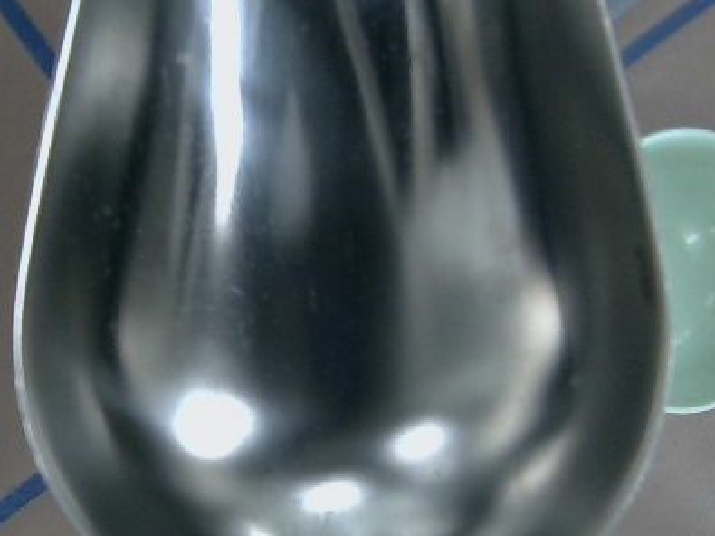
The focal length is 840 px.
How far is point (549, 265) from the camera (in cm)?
15.0
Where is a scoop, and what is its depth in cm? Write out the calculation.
Pixel: (343, 312)
Endpoints: (17, 362), (665, 362)
Size in pixels = 665 - 17 = 648 px
Actual size ≈ 11.8 cm
Distance from the camera = focal length * actual size / size in pixels = 840 * 11.8 / 648 = 15.3 cm
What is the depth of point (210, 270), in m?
0.153
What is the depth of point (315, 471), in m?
0.148
